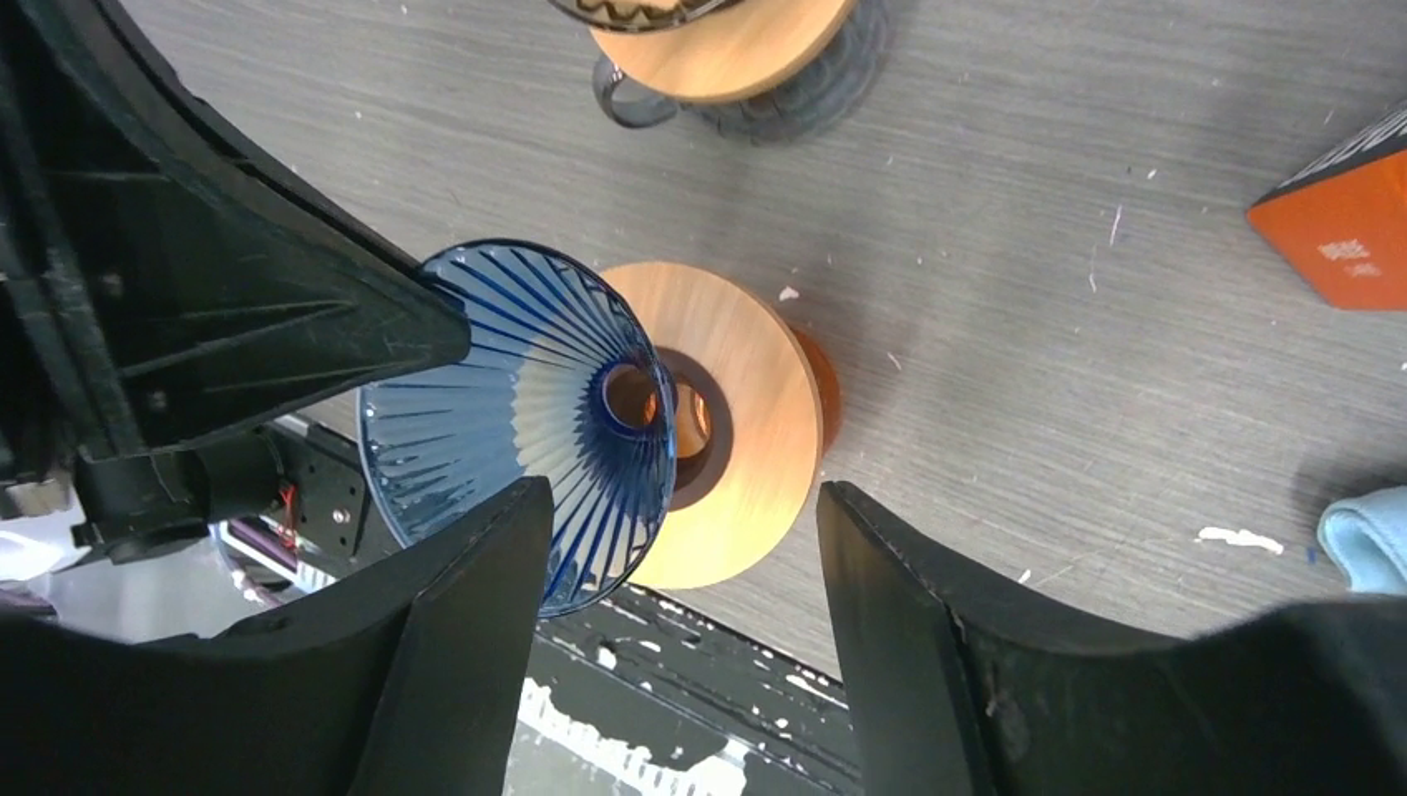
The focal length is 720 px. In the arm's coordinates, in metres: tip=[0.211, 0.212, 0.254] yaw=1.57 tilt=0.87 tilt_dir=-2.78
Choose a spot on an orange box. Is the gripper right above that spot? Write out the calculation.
Orange box: pixel (1331, 219)
Spot straight below the gripper: (799, 438)
Error right in the image ≈ 0.164 m
Error up in the image ≈ 0.073 m
Image right, in the arm's axes = (cos(yaw), sin(yaw)) = (cos(1.57), sin(1.57)) = (0.001, 1.000)
Image up, in the arm's axes = (-sin(yaw), cos(yaw)) = (-1.000, 0.001)
Move = error right × image right + error up × image up = 0.164 × (0.001, 1.000) + 0.073 × (-1.000, 0.001) = (-0.073, 0.164) m
Goal = tip + move = (0.211, 0.212) + (-0.073, 0.164) = (0.138, 0.376) m
Length of the move = √((-0.073)² + 0.164²) = 0.180 m
Lined up (within 0.02 m)? 0.180 ≥ 0.02, so no
